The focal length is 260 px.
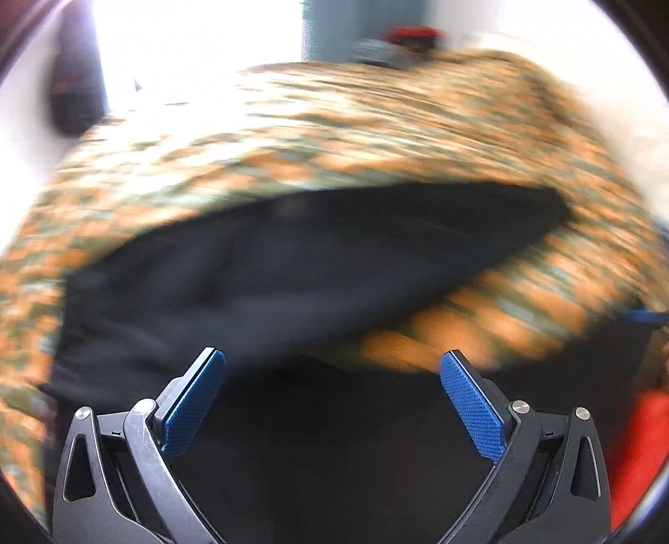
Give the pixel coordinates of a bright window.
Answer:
(196,46)

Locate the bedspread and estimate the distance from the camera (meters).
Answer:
(376, 126), 0.507 meters

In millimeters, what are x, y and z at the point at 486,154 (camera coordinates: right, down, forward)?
(377, -297, 493)

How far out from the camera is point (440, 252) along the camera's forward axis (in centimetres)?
25.4

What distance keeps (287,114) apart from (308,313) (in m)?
0.523

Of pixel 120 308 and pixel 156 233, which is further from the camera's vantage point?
pixel 156 233

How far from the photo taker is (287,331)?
16.1 centimetres

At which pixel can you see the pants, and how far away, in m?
(292,260), 0.223 m

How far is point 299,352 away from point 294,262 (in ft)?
0.294

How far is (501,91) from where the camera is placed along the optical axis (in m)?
0.636

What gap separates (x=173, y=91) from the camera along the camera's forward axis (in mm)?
783

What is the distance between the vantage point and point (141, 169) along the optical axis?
0.342 m

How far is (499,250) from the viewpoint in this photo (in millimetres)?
271

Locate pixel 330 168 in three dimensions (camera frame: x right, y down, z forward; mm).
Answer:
(0, -151, 339)

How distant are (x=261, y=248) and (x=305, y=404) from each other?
0.144 m

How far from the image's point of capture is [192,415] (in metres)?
0.074

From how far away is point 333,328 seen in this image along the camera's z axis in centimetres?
16.9

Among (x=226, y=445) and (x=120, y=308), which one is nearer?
(x=226, y=445)

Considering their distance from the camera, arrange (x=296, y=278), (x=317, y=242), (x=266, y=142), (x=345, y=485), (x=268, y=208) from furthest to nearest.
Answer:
1. (x=266, y=142)
2. (x=268, y=208)
3. (x=317, y=242)
4. (x=296, y=278)
5. (x=345, y=485)
